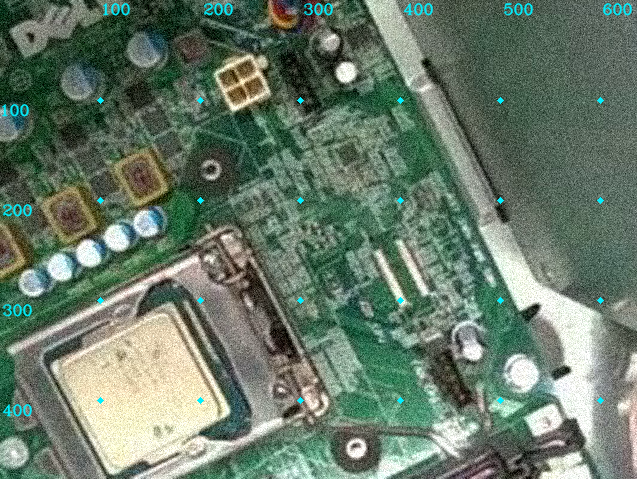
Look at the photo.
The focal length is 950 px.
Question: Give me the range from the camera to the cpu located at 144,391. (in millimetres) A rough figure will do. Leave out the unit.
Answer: 220

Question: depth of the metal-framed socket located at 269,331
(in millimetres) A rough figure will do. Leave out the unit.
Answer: 223

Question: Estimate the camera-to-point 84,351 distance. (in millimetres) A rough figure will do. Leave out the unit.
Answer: 218

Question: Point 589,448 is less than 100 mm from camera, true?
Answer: No.

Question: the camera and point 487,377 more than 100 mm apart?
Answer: Yes.

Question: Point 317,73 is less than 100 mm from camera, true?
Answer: No.

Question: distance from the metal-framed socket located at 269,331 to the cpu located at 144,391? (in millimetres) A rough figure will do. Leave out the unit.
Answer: 32

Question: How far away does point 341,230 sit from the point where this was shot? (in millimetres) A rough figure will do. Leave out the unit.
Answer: 226

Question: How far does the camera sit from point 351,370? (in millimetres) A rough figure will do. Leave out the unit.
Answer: 229

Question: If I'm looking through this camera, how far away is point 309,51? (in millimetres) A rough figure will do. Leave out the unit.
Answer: 221

